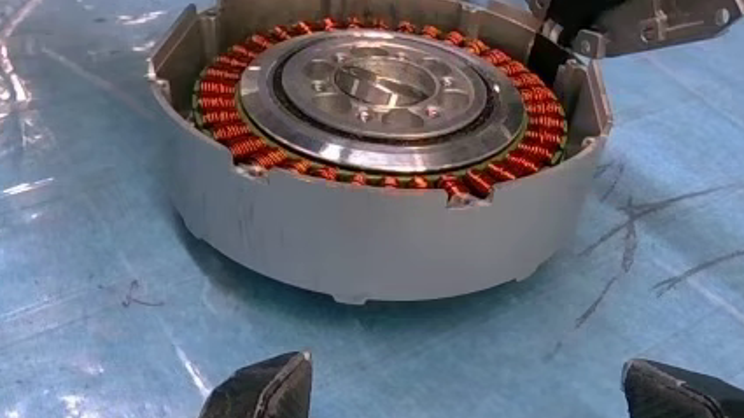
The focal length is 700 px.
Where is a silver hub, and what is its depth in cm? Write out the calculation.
Pixel: (382, 102)
Edges: (242, 81), (523, 123)
Size in pixels = √((523 - 242)² + (123 - 81)²) = 284 px
True size ≈ 5.9 cm
Depth = focal length × true size / size in pixels = 700 × 5.9 / 284 = 14.5 cm
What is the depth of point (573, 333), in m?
0.138
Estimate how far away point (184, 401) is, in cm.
12.1
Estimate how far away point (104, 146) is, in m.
0.174
